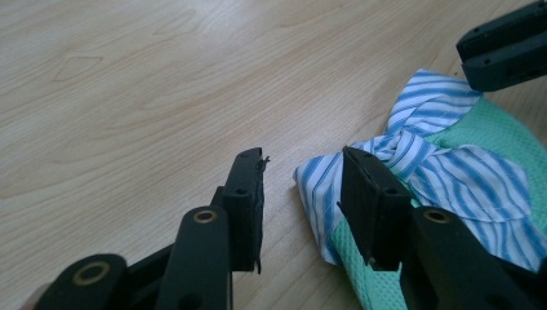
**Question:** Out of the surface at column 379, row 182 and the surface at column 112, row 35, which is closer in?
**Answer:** surface at column 379, row 182

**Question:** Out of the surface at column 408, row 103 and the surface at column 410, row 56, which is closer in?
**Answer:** surface at column 408, row 103

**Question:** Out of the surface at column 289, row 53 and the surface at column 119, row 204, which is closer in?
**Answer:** surface at column 119, row 204

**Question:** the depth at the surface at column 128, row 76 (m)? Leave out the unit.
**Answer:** 0.177

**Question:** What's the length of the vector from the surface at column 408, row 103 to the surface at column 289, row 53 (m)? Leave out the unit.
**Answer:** 0.087

